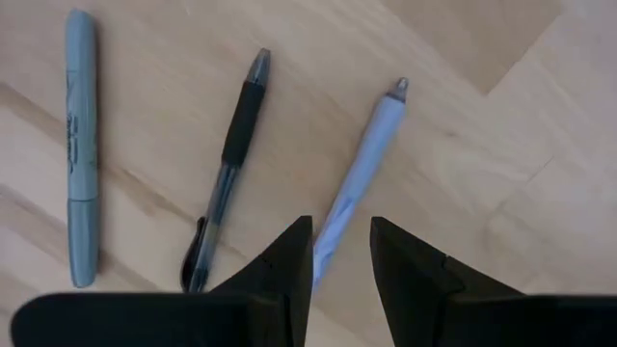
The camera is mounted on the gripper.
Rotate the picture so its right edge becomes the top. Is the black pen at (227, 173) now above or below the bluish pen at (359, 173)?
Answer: below
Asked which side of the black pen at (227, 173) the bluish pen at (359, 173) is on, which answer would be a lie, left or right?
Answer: left
